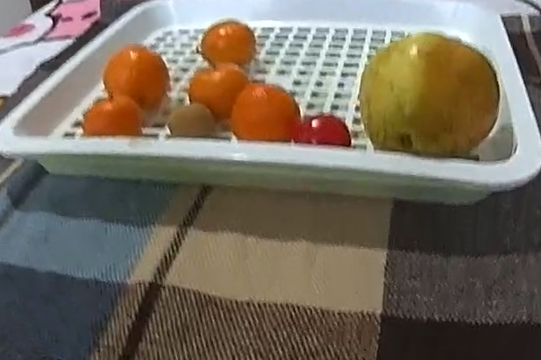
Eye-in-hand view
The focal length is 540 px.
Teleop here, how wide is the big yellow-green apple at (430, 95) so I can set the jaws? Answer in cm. Around 7.0 cm across.
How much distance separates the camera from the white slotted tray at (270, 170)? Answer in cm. It's 25.1 cm away.
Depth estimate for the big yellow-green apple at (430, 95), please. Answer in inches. Its depth is about 9.3 in.
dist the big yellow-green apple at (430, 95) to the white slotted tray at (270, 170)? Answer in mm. Just about 81 mm.
